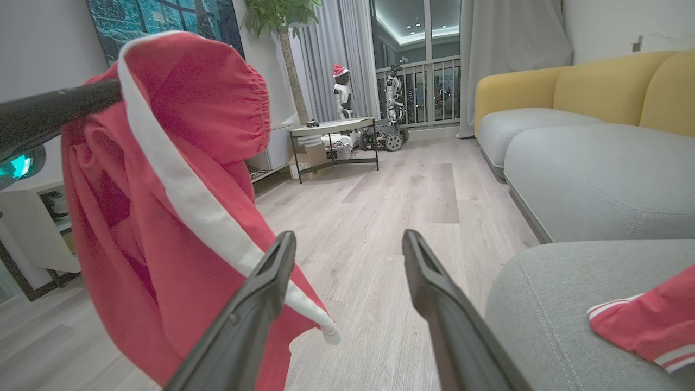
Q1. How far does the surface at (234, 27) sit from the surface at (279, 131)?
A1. 3.1 ft

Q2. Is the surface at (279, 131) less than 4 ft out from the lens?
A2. nope

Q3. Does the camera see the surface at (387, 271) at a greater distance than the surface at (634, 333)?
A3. yep

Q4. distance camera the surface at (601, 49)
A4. 6.9 ft

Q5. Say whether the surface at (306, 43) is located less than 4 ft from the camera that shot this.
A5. nope

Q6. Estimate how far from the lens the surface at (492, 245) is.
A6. 3.6 ft

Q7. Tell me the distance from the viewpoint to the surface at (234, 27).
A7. 7.5 ft

